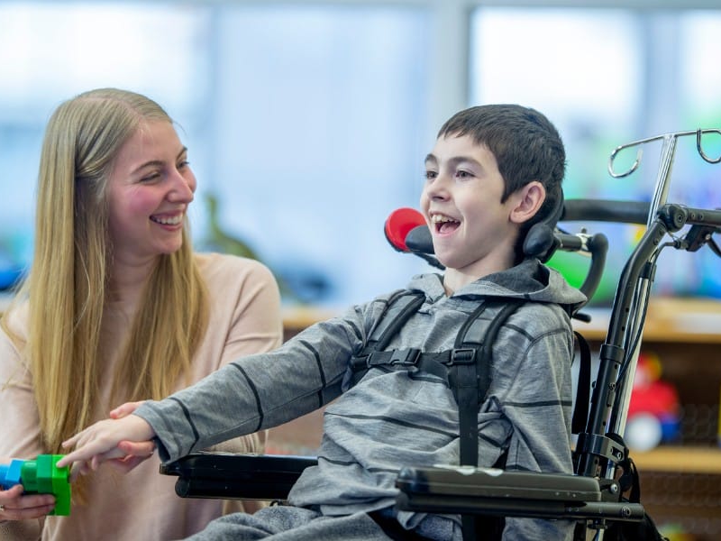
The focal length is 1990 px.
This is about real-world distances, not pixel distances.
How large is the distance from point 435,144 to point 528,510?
0.78 meters

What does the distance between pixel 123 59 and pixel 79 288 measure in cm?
319

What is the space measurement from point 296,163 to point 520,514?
4149 mm

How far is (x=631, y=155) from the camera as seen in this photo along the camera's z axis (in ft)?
20.3

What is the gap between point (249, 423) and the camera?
2777 millimetres

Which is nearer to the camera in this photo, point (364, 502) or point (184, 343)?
point (364, 502)

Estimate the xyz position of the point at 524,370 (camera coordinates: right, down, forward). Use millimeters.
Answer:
(210, 128, 2555)

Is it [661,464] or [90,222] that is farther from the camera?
[661,464]

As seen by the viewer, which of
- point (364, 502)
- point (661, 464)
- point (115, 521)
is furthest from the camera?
point (661, 464)

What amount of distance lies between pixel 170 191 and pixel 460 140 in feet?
2.18

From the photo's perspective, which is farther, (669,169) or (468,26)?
(468,26)

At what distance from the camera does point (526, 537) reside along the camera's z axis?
2.45 meters

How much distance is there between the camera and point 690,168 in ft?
20.1

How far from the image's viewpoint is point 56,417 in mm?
3163

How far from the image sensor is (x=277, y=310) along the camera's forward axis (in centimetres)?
347

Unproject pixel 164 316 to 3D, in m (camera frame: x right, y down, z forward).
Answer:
(-0.33, 0.08, 3.32)

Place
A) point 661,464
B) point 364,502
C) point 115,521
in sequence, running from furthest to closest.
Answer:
point 661,464
point 115,521
point 364,502

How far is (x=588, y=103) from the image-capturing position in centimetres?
631

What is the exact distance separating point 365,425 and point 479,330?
0.65ft

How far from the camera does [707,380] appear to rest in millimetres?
6205

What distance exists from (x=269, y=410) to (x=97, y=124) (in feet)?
2.21

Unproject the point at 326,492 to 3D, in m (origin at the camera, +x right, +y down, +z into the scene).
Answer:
(-0.04, 0.29, 2.58)

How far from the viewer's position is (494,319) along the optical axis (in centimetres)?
263
